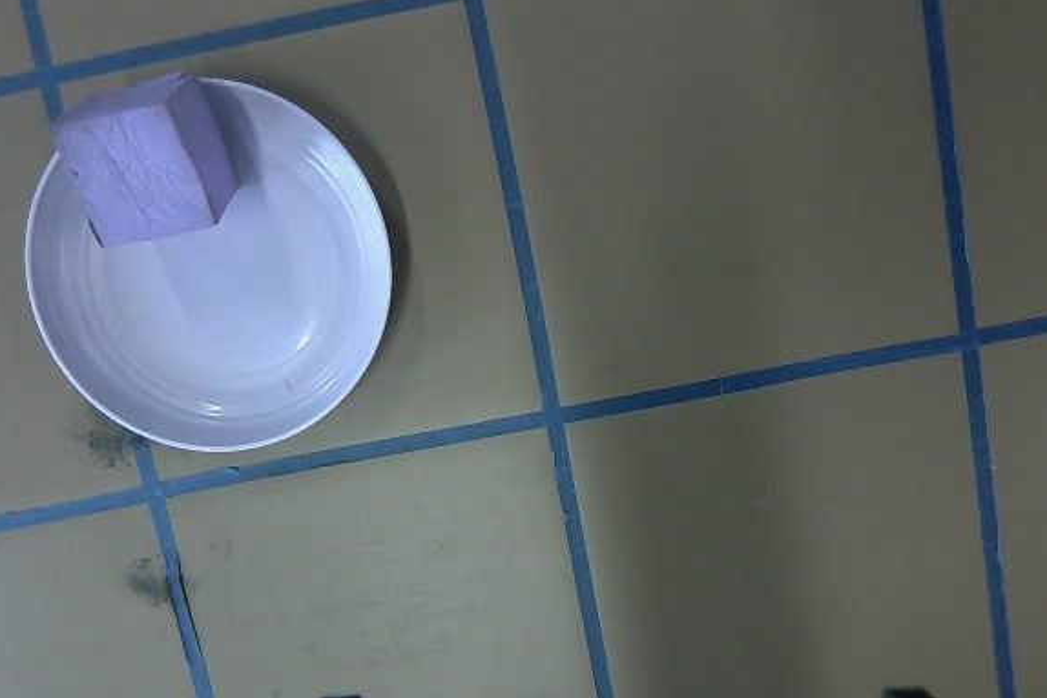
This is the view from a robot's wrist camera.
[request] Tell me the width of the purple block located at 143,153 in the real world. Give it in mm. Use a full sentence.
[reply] To fit around the purple block located at 143,153, the fingers should spread 74mm.
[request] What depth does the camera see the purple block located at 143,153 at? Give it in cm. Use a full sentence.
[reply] Looking through the camera, the purple block located at 143,153 is about 40.0cm away.
